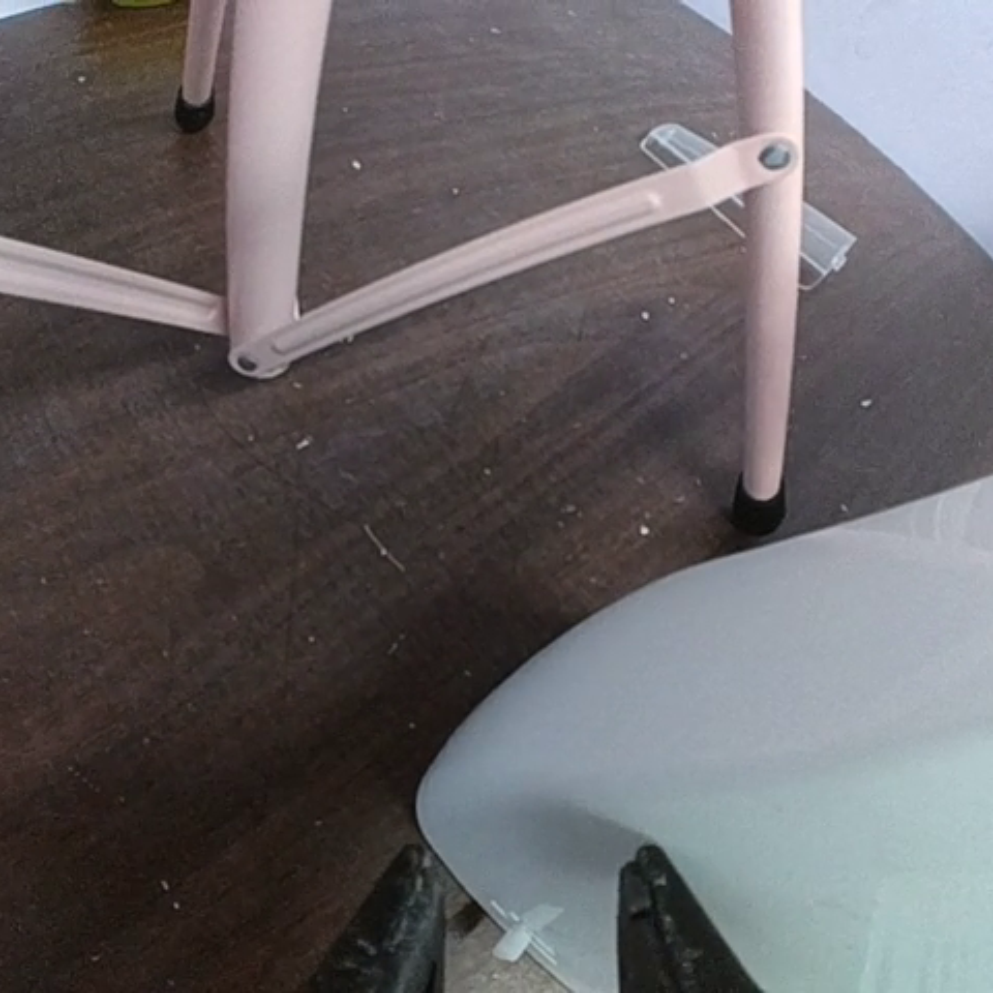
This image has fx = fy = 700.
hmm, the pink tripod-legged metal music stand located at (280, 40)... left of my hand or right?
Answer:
It's left for the pink tripod-legged metal music stand located at (280, 40).
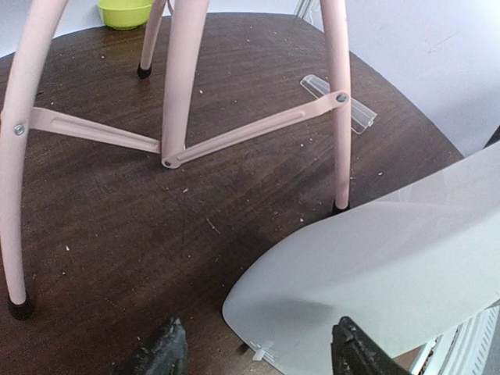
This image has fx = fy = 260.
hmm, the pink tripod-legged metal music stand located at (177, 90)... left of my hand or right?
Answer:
It's left for the pink tripod-legged metal music stand located at (177, 90).
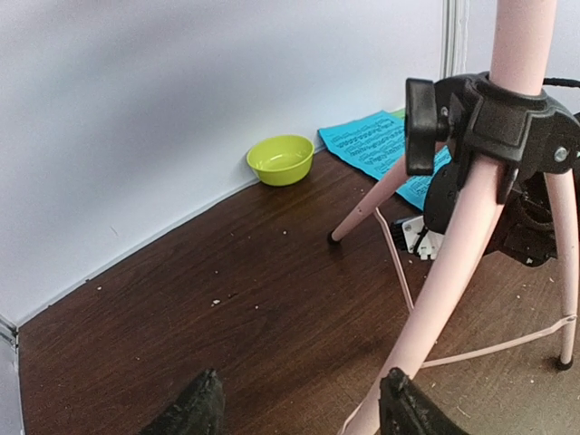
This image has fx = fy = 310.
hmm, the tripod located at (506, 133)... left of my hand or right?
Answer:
It's right for the tripod located at (506, 133).
